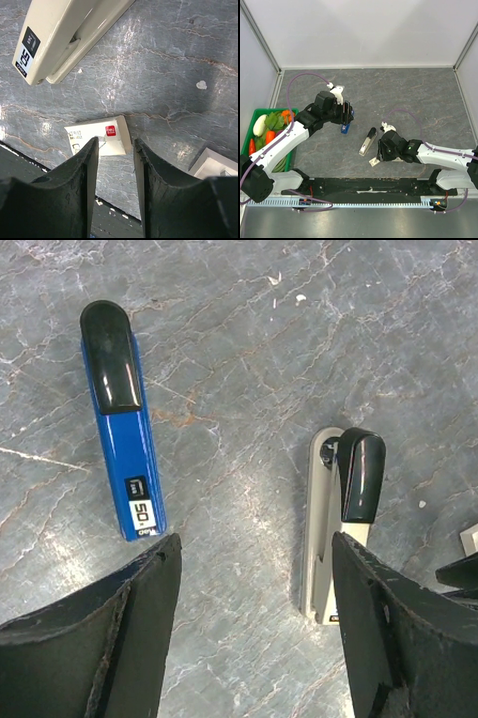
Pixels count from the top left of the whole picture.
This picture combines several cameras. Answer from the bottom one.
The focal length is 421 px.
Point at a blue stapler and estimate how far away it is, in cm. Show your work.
Location: (123, 423)
Endpoints: (100, 299), (146, 536)
Size in the image = √((146 − 100)² + (536 − 299)²) = 241 px
Real size ≈ 14.3 cm
Depth = focal length × real size / size in the image = 421 × 14.3 / 241 = 25.0 cm
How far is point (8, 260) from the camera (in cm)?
27.4
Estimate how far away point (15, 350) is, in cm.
27.6
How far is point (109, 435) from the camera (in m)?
0.251
